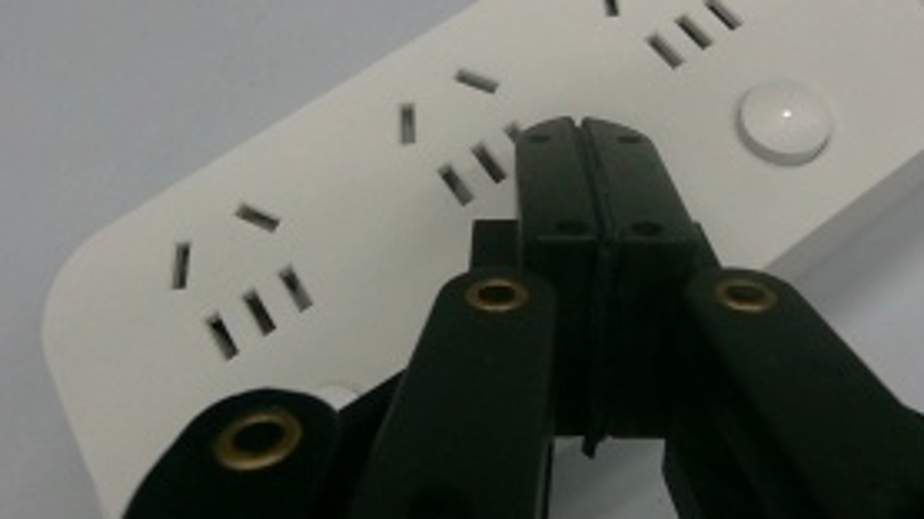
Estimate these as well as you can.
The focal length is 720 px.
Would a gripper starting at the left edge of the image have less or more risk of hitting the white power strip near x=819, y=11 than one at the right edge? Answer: Less.
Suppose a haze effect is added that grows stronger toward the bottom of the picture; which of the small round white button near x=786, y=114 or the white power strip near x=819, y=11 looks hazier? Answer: The small round white button.
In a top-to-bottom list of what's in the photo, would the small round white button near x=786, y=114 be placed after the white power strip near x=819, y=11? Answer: Yes.
